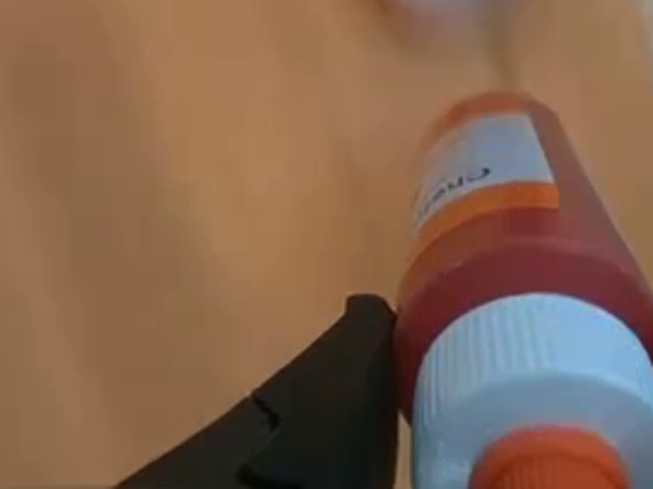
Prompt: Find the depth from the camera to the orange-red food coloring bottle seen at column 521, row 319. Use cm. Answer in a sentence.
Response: The orange-red food coloring bottle seen at column 521, row 319 has a depth from the camera of 8.0 cm.

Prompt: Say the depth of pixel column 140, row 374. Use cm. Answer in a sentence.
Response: Pixel column 140, row 374 lies at roughly 22.2 cm from the camera.

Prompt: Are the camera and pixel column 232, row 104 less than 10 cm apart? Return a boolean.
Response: False

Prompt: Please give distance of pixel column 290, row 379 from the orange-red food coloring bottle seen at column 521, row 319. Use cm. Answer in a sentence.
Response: Going straight from pixel column 290, row 379 to the orange-red food coloring bottle seen at column 521, row 319 covers 2.4 cm.

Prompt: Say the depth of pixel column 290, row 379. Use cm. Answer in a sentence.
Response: Seen from the camera, pixel column 290, row 379 lies at a depth of 8.1 cm.

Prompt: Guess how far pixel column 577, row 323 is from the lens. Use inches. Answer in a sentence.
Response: The z-distance from the camera to pixel column 577, row 323 is 3.1 in.

